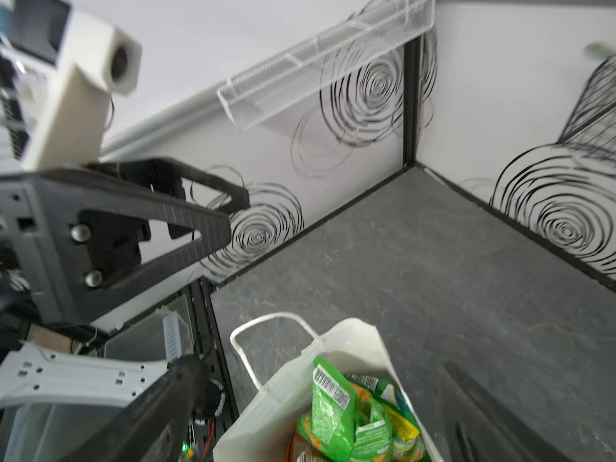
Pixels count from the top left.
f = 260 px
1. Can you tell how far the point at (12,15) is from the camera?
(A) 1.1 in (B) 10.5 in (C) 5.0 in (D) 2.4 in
C
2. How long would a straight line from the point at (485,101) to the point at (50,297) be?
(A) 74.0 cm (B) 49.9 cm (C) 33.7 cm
A
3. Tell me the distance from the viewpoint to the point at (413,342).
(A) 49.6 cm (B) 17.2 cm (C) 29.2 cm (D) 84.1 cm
A
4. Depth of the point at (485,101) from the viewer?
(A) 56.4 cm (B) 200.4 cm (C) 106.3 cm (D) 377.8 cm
A
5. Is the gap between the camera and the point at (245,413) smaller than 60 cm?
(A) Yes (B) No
A
